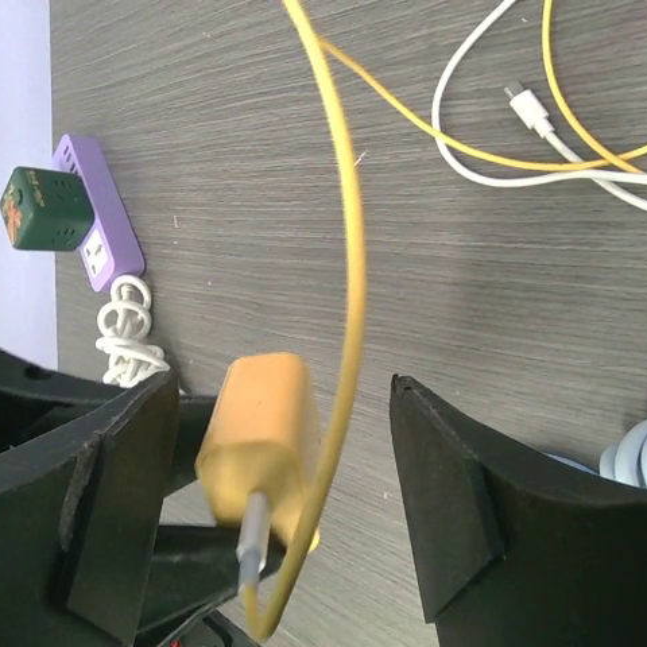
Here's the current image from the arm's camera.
Horizontal direction for moving the yellow plug at [259, 445] to the green plug at [47, 209]? (left/right)
A) right
B) left
=> B
The yellow plug at [259, 445] remains still. In the picture, must the green plug at [47, 209] travel down or up to get to it?
A) up
B) down
=> B
i need to know: does the green plug at [47, 209] go farther from the camera or closer to the camera when it's moved to the yellow plug at [259, 445]?
A) farther
B) closer
=> B
